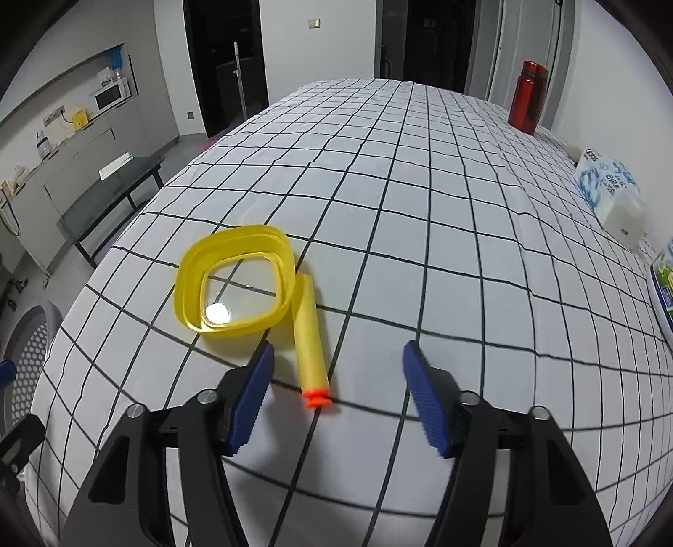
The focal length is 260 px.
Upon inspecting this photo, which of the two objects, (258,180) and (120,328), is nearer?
(120,328)

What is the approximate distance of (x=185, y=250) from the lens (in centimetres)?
17.0

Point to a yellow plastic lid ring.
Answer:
[234, 285]

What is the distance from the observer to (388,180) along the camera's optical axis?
0.218 meters

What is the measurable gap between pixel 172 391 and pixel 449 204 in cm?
24.1

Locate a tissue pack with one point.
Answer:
[609, 192]

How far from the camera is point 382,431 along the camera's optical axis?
0.341ft

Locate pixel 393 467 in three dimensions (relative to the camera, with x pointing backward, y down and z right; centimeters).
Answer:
(-9.3, 8.0, 2.5)

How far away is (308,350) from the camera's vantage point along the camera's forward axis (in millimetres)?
116

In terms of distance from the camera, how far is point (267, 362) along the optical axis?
106 millimetres

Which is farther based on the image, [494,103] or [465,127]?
[494,103]

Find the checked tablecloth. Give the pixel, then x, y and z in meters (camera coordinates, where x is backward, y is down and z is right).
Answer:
[420,210], at (-0.193, -0.062, 0.066)

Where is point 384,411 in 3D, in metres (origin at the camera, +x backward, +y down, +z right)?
(-0.109, 0.058, 0.021)

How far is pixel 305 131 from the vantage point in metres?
0.293

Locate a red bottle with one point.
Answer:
(528, 99)

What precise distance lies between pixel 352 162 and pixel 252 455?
25.3 centimetres

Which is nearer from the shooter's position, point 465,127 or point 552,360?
point 552,360

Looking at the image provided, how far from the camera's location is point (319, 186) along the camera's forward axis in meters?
0.212

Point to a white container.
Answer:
(663, 294)

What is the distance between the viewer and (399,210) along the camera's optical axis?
19.2cm

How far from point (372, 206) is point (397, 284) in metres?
0.075

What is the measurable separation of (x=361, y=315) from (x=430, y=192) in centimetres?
13.9
